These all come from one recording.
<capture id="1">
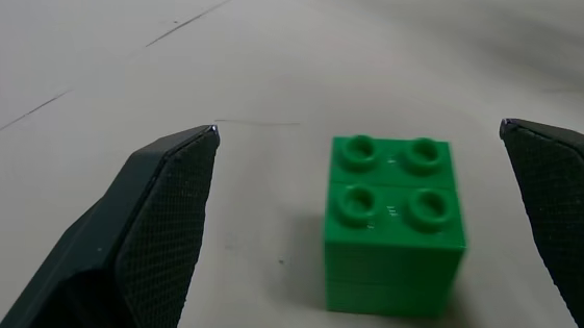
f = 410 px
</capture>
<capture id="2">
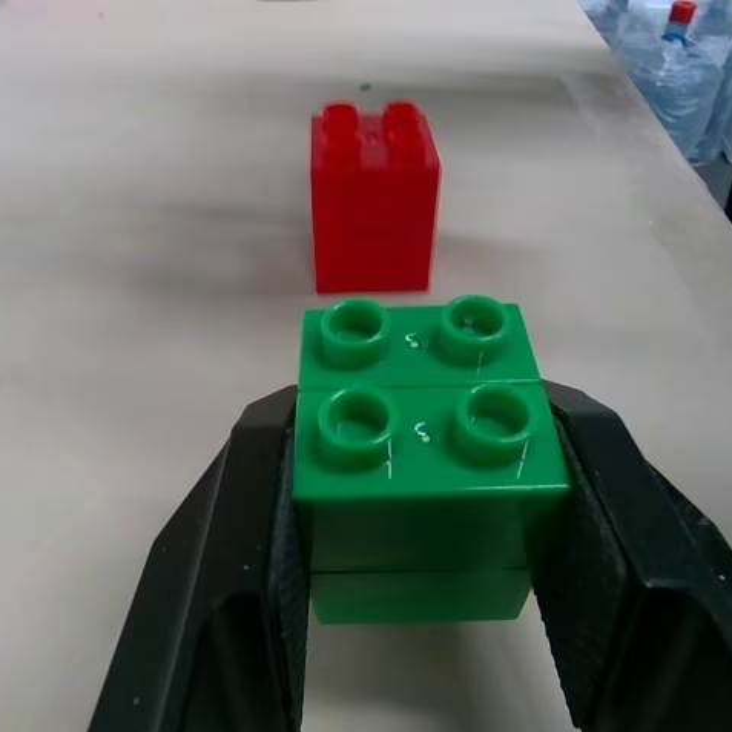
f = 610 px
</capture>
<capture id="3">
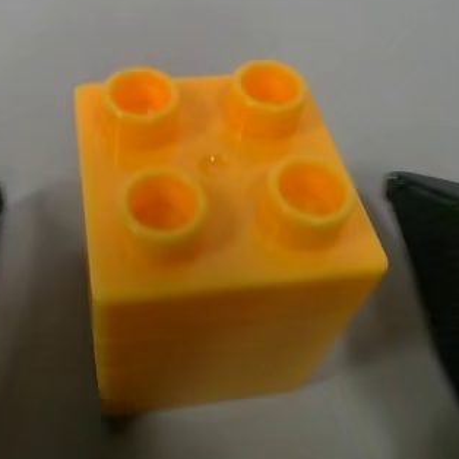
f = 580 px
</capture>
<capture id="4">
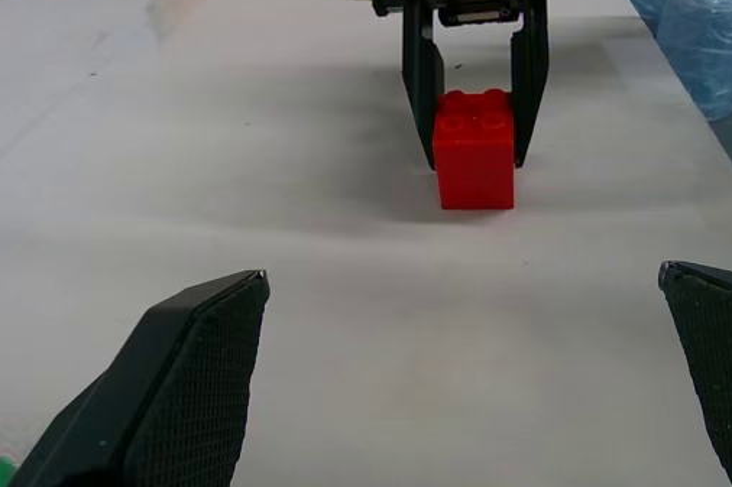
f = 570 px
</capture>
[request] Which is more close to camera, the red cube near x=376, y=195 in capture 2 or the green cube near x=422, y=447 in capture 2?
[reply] green cube
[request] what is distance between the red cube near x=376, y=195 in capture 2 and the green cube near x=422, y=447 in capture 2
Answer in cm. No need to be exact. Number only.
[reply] 9
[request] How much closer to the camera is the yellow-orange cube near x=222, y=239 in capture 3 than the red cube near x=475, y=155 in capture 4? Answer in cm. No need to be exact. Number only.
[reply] 15
